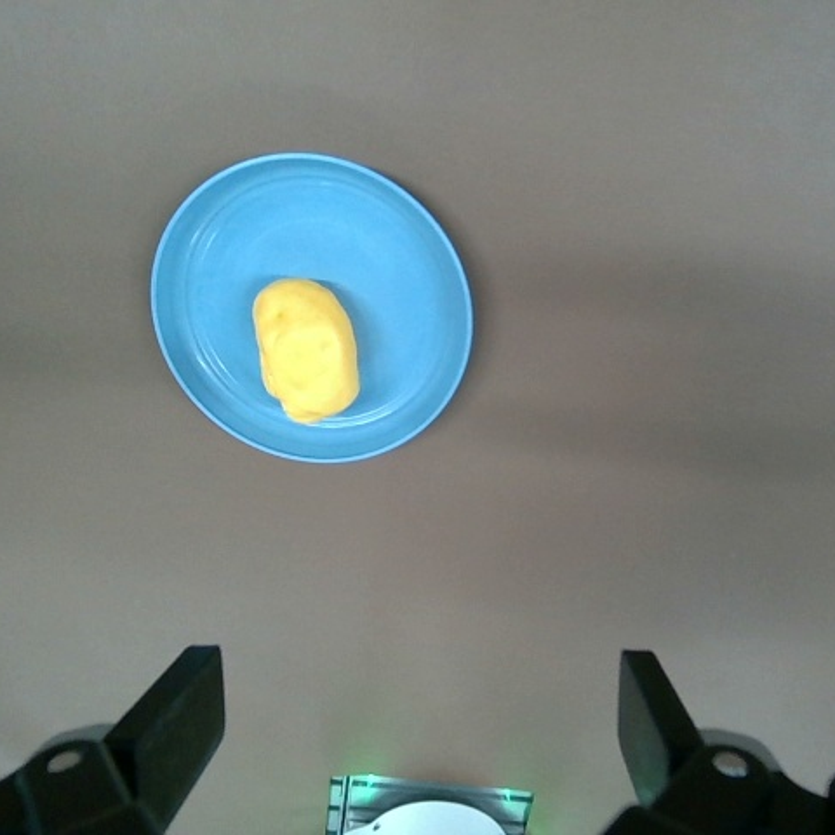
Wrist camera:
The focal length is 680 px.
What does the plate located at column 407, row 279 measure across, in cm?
Approx. 19.7 centimetres.
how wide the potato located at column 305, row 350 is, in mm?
Approx. 57 millimetres.
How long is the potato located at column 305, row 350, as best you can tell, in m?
Approx. 0.086 metres.
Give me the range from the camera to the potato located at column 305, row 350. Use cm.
Approx. 39.5 centimetres.
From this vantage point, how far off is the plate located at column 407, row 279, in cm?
Approx. 42.2 centimetres.
